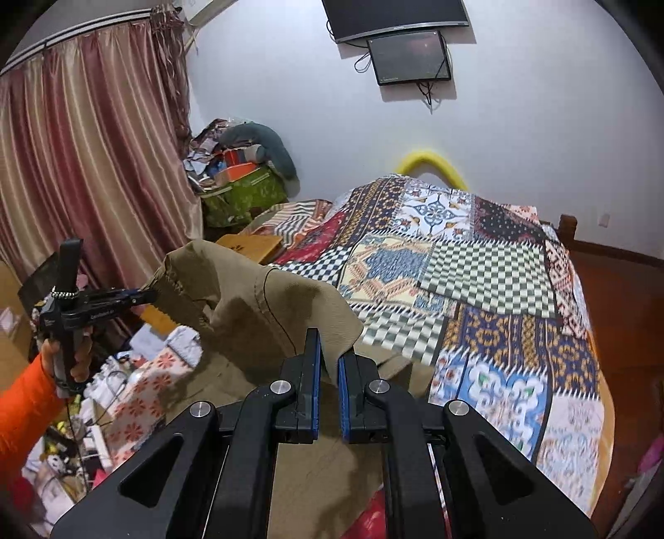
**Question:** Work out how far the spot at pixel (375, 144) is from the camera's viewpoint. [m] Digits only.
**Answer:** 1.37

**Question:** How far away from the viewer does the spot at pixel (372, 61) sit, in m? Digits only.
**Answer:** 0.98

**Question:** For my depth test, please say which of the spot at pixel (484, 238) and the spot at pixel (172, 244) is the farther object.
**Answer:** spot at pixel (172, 244)

